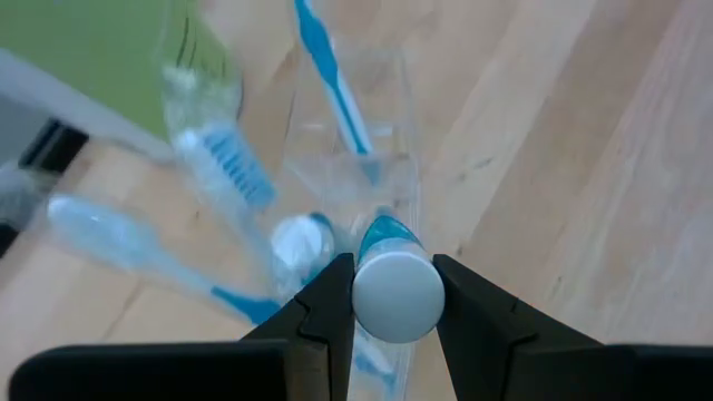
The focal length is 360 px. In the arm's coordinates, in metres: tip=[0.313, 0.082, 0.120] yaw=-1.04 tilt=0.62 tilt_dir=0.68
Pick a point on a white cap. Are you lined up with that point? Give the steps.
White cap: pixel (397, 290)
Where the gripper would land if lowered straight down: (392, 267)
Offset right in the image ≈ 0.001 m
Offset up in the image ≈ -0.008 m
Image right, in the arm's axes = (cos(yaw), sin(yaw)) = (cos(-1.04), sin(-1.04)) = (0.506, -0.862)
Image up, in the arm's axes = (-sin(yaw), cos(yaw)) = (0.862, 0.506)
Move = offset right × image right + offset up × image up = 0.001 × (0.506, -0.862) + (-0.008) × (0.862, 0.506) = (-0.006, -0.005) m
Goal = tip + move = (0.313, 0.082) + (-0.006, -0.005) = (0.307, 0.077) m
Distance to move = √((-0.006)² + (-0.005)²) = 0.008 m
Lined up (within 0.02 m)? 0.008 < 0.02, so yes
